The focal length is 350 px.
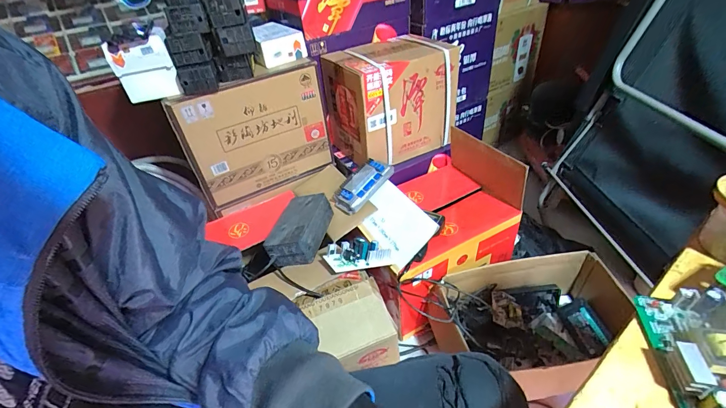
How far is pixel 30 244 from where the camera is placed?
0.521ft

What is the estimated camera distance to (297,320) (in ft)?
0.978

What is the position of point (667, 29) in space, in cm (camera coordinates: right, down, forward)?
(71.6, -41.2, 81.5)

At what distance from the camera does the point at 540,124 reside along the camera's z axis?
4.695 ft

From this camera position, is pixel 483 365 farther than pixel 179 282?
Yes

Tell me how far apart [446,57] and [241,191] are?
65.8 centimetres

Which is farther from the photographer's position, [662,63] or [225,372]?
[662,63]

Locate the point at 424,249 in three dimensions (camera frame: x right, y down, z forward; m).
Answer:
(0.140, 0.103, 0.783)

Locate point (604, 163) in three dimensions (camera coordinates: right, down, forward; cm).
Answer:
(64.4, -10.7, 92.5)

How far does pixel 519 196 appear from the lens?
916 millimetres

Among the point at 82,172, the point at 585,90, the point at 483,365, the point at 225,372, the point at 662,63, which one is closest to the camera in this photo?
the point at 82,172

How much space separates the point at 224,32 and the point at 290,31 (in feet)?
0.718

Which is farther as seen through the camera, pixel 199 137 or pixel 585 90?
pixel 585 90

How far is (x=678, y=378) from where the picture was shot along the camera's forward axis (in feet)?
0.987

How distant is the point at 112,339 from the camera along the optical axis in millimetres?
242

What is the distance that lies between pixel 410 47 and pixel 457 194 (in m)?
0.430

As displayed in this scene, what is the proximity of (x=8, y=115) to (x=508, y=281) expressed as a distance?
37.15 inches

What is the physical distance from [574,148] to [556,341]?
1.760ft

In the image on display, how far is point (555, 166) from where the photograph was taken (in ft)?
3.438

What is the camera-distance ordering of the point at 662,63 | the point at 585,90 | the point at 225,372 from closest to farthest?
the point at 225,372 → the point at 662,63 → the point at 585,90

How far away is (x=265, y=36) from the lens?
35.67 inches

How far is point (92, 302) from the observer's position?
0.735 ft

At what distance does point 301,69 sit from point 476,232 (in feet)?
1.968
